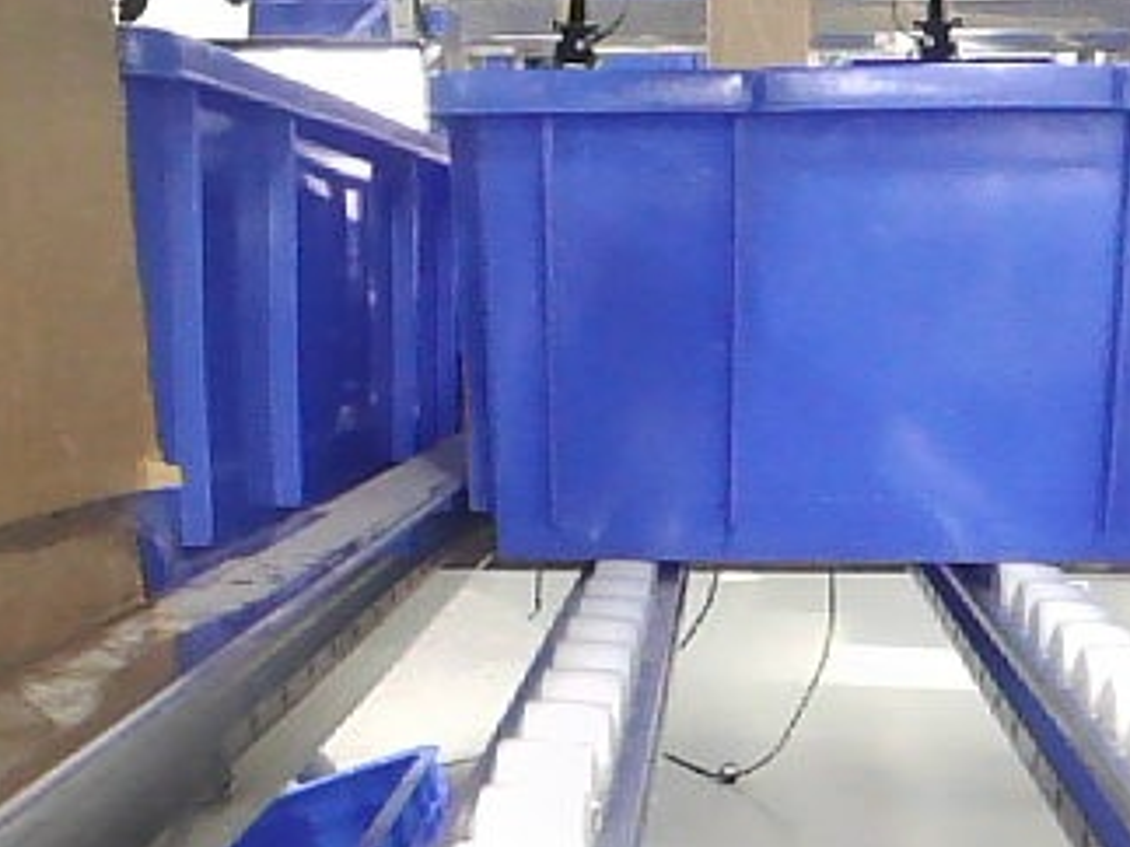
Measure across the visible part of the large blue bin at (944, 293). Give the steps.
Physical size ≈ 17.3 cm
Endpoints: (944, 69), (946, 563)
Size in pixels = √((946 - 944)² + (563 - 69)²) = 494 px
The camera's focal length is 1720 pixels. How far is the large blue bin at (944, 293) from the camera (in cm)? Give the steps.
Depth = focal length · physical size / size in pixels = 1720 · 17.3 / 494 = 60.2 cm
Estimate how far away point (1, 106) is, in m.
0.422
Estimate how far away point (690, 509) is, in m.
0.635
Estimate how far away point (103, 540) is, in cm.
52.2
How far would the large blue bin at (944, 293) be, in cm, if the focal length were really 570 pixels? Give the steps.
Depth = focal length · physical size / size in pixels = 570 · 17.3 / 494 = 20.0 cm
